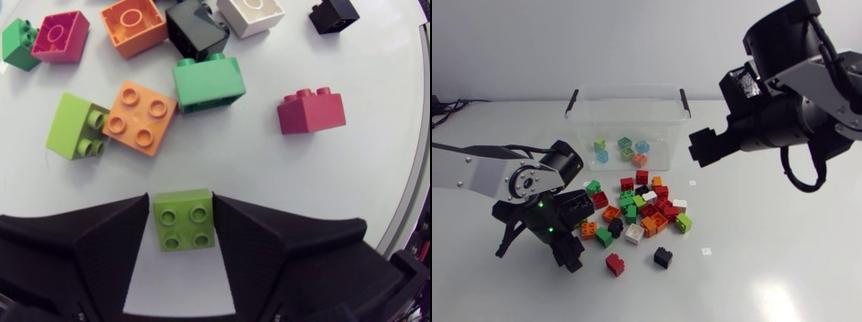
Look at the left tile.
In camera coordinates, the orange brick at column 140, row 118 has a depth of 9.7 centimeters.
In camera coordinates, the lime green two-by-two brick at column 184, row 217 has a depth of 10.0 centimeters.
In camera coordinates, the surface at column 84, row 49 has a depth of 10.2 centimeters.
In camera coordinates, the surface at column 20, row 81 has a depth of 9.5 centimeters.
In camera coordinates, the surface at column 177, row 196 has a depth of 10.7 centimeters.
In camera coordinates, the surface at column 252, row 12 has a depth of 9.6 centimeters.
